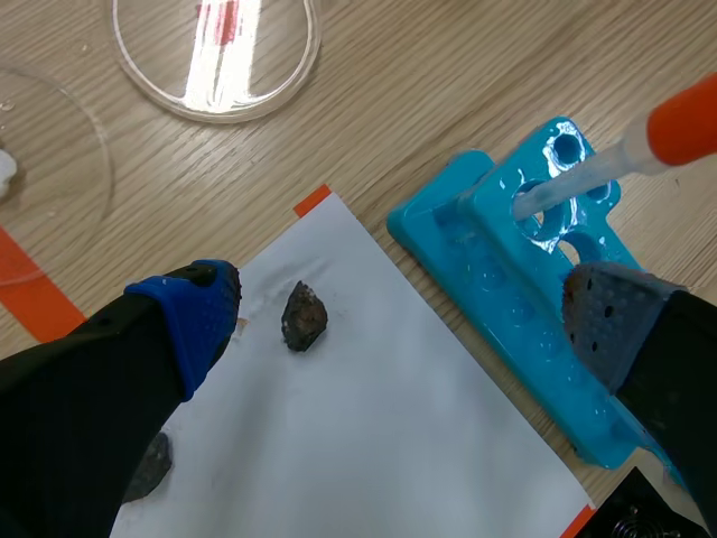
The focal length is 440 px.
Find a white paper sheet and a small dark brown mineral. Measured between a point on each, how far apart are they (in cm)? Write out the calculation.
White paper sheet: at (376, 434), depth ≈ 20.2 cm
Small dark brown mineral: at (305, 318), depth ≈ 18.0 cm
Offset in the image plane ≈ 6.3 cm
Depth offset = 20.2 - 18.0 = 2.2 cm
Total distance = sqrt(offset in the image plane^2 + depth offset^2) = sqrt(6.3^2 + 2.2^2) = 6.7 cm
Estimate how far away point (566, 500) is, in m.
0.218
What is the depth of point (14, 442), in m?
0.055
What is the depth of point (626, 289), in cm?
8.9
